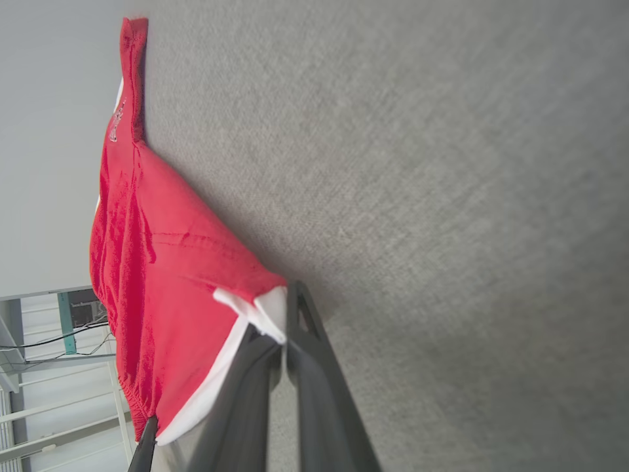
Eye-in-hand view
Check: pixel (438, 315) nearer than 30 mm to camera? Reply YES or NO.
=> NO
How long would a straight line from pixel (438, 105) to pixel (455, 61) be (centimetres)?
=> 0.8 cm
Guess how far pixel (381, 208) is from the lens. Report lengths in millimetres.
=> 89 mm
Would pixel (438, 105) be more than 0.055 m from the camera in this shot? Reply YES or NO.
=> YES
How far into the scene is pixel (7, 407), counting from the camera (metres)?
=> 1.521 m
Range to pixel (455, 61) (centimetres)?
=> 7.1 cm
